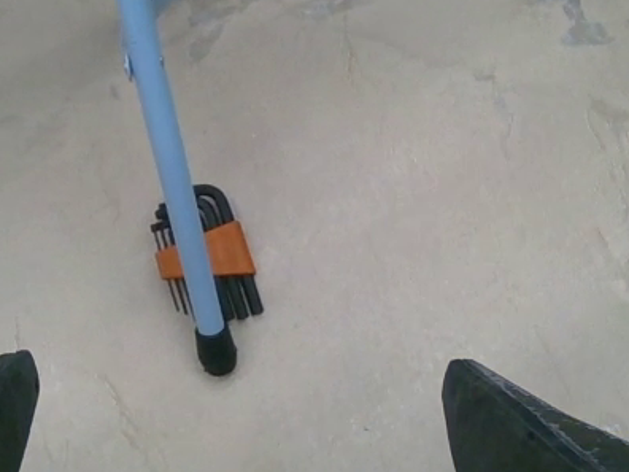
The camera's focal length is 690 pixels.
The point at <515, 359> is how far from the camera?

I'd say 363 millimeters.

The point at <37, 329> is how far from the camera?

I'd say 354 millimeters.

The point at <140, 164> is how far from the camera?

I'd say 399 millimeters.

The point at <339, 46> is how far from the camera?

I'd say 440 millimeters.

The point at <569, 361> is how far from the camera?

I'd say 364 millimeters.

The point at <513, 92> is how far from the camera?

I'd say 433 millimeters.

So how far away from us is the point at <62, 353> in this picture?

Close to 350 millimeters.

